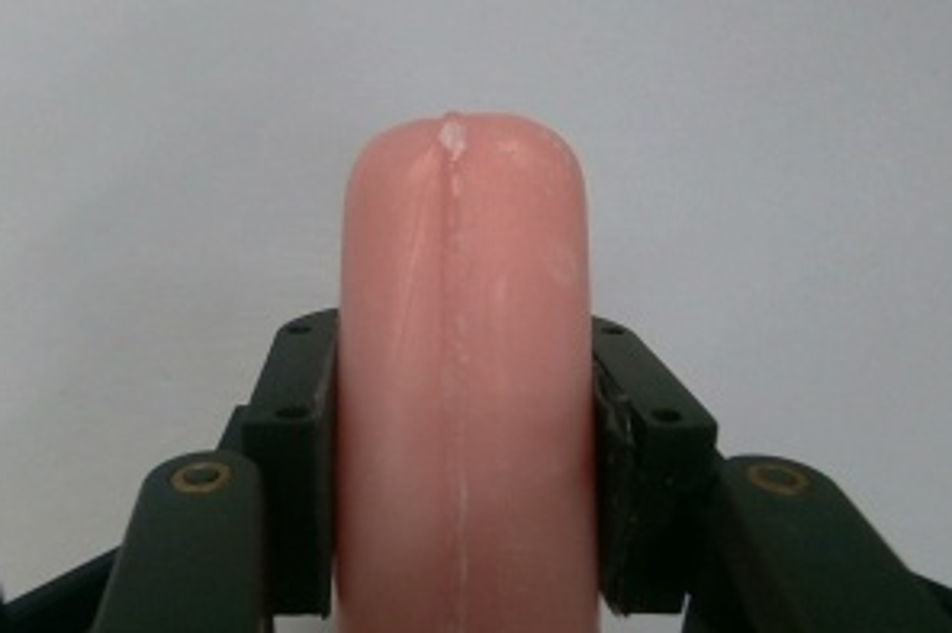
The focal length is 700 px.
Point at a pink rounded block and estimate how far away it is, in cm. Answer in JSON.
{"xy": [467, 570], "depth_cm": 7.0}
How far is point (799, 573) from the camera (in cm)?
6.0
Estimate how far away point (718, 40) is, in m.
0.187
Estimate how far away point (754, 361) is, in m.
0.171
